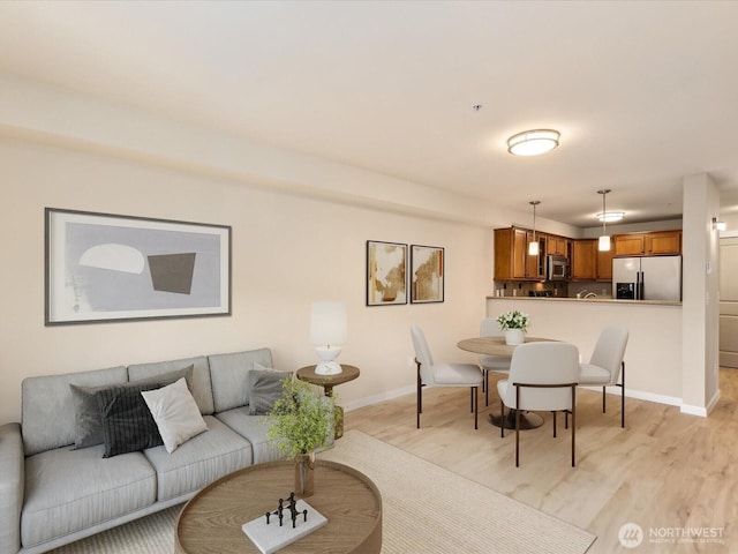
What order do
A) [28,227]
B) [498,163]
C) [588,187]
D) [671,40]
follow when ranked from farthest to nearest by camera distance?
[588,187] > [498,163] > [28,227] > [671,40]

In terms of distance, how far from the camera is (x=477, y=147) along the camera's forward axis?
3.39 metres

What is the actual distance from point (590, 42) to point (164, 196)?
9.84 feet

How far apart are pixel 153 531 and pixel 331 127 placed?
2.87 metres

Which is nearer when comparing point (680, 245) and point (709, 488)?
point (709, 488)

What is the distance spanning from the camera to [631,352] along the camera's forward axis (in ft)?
15.8

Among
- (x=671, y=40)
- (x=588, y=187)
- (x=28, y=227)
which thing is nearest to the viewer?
(x=671, y=40)

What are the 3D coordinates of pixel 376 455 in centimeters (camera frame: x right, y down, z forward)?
(6, 147, 321)

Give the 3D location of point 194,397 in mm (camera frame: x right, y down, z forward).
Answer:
(-1297, 895, 2895)

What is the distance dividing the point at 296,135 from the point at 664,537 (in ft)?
11.7

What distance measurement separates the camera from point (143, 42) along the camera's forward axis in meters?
1.96

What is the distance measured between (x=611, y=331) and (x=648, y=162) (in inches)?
67.4

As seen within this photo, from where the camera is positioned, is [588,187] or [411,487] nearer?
[411,487]

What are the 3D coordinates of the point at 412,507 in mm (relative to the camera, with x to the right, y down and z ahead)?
(276, 1470, 2490)

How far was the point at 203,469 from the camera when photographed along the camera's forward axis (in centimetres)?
230

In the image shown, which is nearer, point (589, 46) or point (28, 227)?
point (589, 46)

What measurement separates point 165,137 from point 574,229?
7689mm

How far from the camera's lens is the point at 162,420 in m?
2.41

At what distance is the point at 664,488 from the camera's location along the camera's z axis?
267 cm

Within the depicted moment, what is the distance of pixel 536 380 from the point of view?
302 cm

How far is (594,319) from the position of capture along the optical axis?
513 centimetres

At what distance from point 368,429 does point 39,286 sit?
285 cm

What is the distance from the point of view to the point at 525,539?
7.13ft
